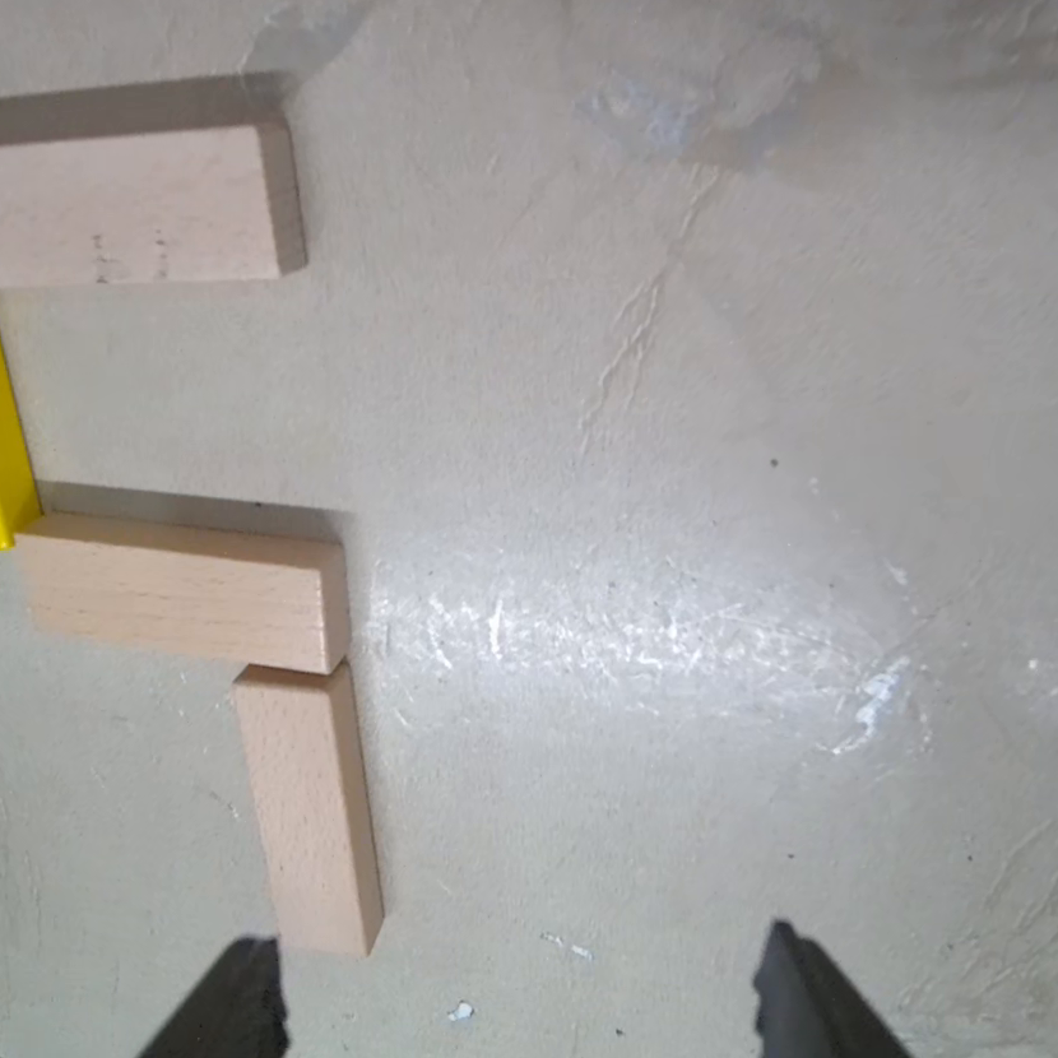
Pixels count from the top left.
[request] Quick check: the pale wood block at pixel [207, 594] wider than 20 mm?
[reply] yes
[request] How long would a straight line from the pale natural-wood rectangular plank at pixel [172, 205] to the pale wood block at pixel [207, 594] be?
[reply] around 90 mm
[request] Which one is more in the foreground, the pale natural-wood rectangular plank at pixel [172, 205] or the pale wood block at pixel [207, 594]?
[reply] the pale natural-wood rectangular plank
